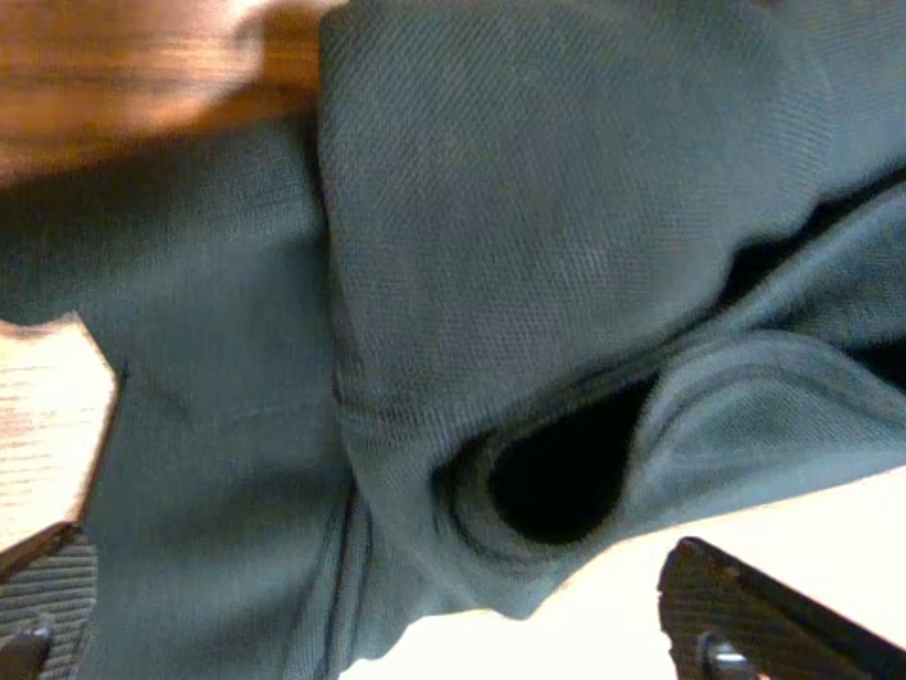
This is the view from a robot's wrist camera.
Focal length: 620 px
What's the distance from the claw tips to the black garment at (550, 322)? No need to be exact. Answer: 0.05 m
